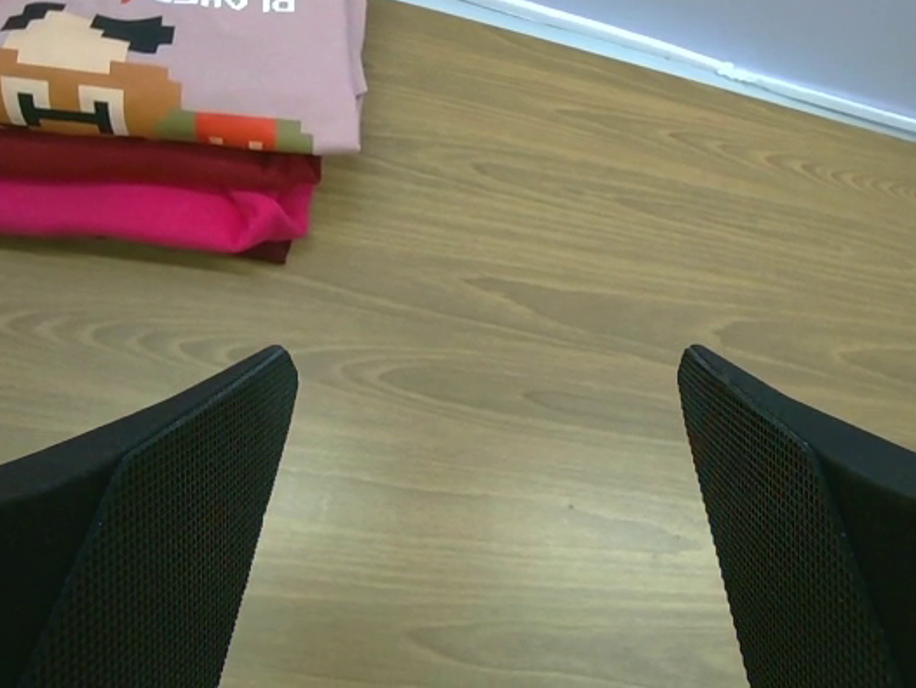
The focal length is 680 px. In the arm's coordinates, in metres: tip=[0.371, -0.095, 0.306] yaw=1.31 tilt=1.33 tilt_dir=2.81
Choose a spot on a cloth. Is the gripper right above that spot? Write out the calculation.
Cloth: pixel (129, 4)
Spot straight below the gripper: (373, 512)
Error right in the picture ≈ -0.161 m
Error up in the picture ≈ 0.247 m
Picture right, in the arm's axes = (cos(yaw), sin(yaw)) = (cos(1.31), sin(1.31)) = (0.258, 0.966)
Picture up, in the arm's axes = (-sin(yaw), cos(yaw)) = (-0.966, 0.258)
Move = error right × picture right + error up × picture up = -0.161 × (0.258, 0.966) + 0.247 × (-0.966, 0.258) = (-0.280, -0.092) m
Goal = tip + move = (0.371, -0.095) + (-0.280, -0.092) = (0.091, -0.187) m
Distance to move = √((-0.280)² + (-0.092)²) = 0.295 m
Lined up (within 0.02 m)? 0.295 ≥ 0.02, so no
